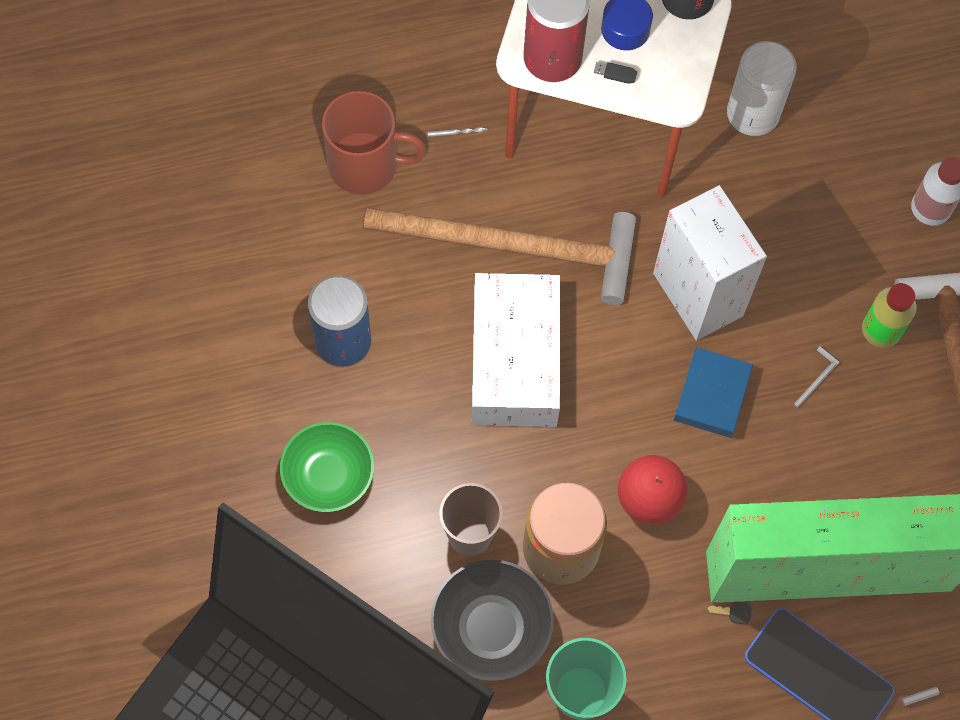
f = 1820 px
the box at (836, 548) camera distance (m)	1.86
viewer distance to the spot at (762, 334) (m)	2.15
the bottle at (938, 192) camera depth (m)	2.14
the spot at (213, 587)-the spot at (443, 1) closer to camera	spot at (213, 587)
